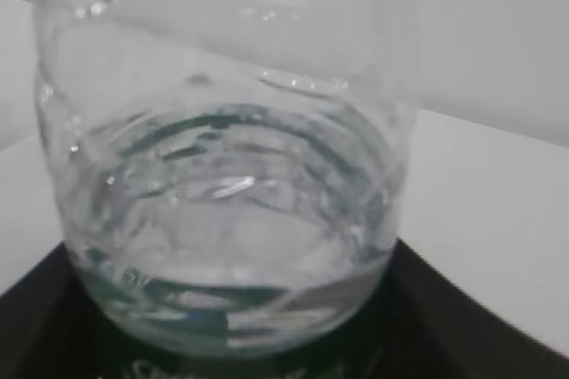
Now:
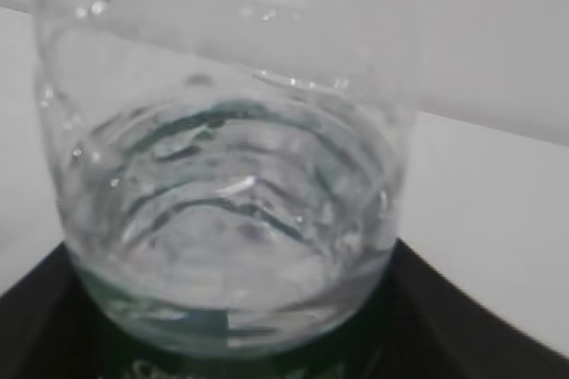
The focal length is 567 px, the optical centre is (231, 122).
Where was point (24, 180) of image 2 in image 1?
[39, 174]
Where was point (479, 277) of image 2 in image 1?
[494, 284]
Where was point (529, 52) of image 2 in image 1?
[549, 58]
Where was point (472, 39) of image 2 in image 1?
[491, 44]
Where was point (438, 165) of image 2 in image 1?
[454, 169]
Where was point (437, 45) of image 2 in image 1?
[456, 49]
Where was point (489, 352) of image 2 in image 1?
on the gripper
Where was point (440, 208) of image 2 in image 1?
[456, 213]
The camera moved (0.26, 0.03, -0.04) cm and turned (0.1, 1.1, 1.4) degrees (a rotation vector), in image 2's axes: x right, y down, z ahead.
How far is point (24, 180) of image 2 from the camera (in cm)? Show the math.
In image 1: (39, 174)
Lens distortion: small
With the camera's turn undone = (39, 174) rotated by (-0.1, -1.1, -1.4) degrees = (28, 180)
Disparity in x = 28 - 24 = 4 px, too small to triangulate
Estimated depth ≈ 40.5 cm
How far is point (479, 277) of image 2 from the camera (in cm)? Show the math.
In image 1: (494, 284)
Lens distortion: small
With the camera's turn undone = (494, 284) rotated by (-0.1, -1.1, -1.4) degrees = (485, 277)
Disparity in x = 485 - 479 = 6 px, too small to triangulate
Estimated depth ≈ 31.6 cm
